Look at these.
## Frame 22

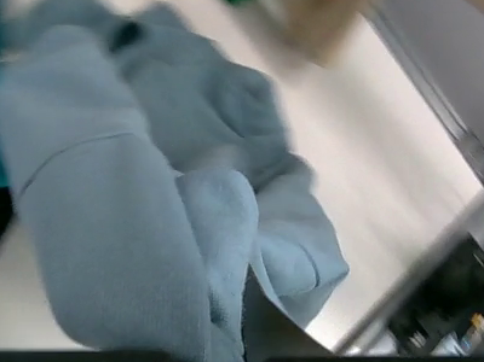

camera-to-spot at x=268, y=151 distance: 525 millimeters
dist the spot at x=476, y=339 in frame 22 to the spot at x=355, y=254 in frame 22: 203 millimeters
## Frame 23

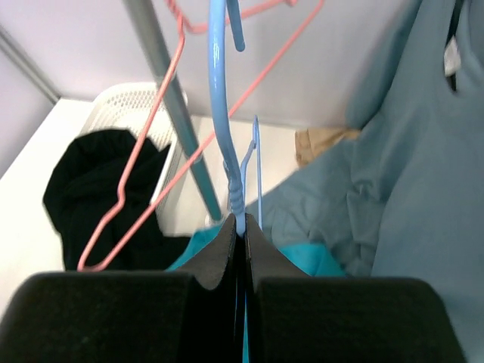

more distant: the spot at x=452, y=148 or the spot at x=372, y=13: the spot at x=372, y=13
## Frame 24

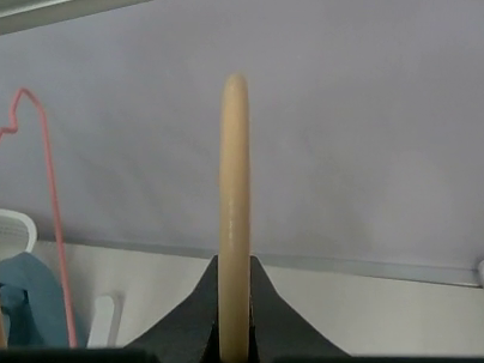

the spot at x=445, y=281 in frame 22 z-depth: 583 millimeters
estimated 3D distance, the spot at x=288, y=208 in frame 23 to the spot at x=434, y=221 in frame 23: 347 millimeters
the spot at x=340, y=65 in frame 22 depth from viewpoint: 665 millimeters
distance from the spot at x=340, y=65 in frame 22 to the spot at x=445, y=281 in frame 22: 319 millimeters
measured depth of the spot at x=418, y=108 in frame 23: 336 millimeters
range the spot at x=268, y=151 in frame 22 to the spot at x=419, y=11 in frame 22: 422 millimeters
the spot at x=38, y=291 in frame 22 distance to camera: 411 millimeters
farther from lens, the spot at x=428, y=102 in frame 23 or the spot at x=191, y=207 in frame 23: the spot at x=191, y=207 in frame 23
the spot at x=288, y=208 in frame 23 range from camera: 580 millimeters
